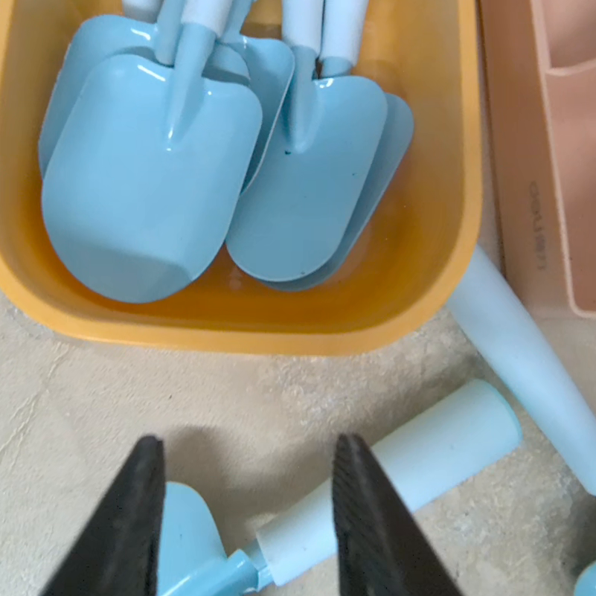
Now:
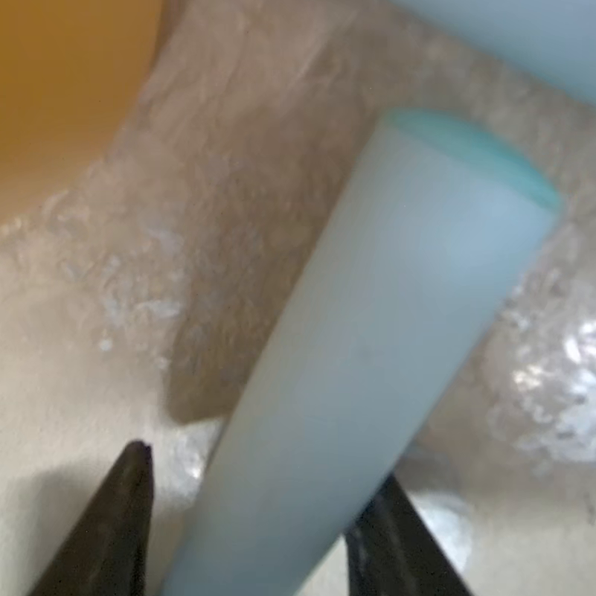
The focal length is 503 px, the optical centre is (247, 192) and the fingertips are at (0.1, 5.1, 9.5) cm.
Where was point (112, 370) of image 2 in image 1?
[266, 410]
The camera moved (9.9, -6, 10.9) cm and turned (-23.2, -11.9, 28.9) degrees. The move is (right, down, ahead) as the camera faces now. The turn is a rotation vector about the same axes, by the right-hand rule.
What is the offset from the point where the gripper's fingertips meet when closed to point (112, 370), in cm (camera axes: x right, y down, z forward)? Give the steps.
Same point in image 1: (266, 410)
Lens distortion: small
Without the rotation = (266, 410) rotated by (23.2, 11.9, -28.9) degrees = (416, 146)
Shift in x = 416 − 112 = 304 px
Pixels from centre = 416 − 247 = 169 px
Depth = (focal length × move right − pixels from centre × move ahead) / shift = (503 × 9.9 − 169 × 10.9) / 304 = (4979.7 − 1842.1) / 304 = 3137.6 / 304 = 10.3 cm
Right of the camera ≈ -2.8 cm
Down from the camera ≈ 3.4 cm
From the fingertips = (right, down, depth) − fingertips = (-2.8, 3.4, 10.3) − (0.1, 5.1, 9.5) = (-2.9, -1.7, 0.8) cm
If I closed now, would that point be between the fingertips? maybe
